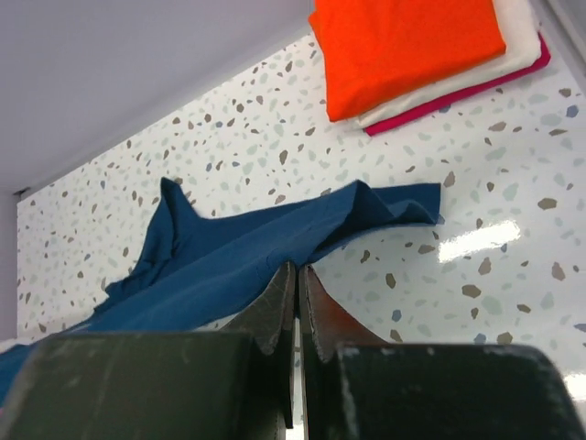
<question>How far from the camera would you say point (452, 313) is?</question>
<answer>Around 17.4 inches</answer>
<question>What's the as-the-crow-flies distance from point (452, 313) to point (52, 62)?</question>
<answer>Around 28.0 inches</answer>
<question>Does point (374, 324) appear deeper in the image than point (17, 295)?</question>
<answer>No</answer>
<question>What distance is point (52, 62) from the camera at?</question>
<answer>Around 22.7 inches</answer>
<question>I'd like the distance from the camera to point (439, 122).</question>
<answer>Around 19.4 inches</answer>
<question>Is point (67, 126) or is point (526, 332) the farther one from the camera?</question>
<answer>Point (67, 126)</answer>
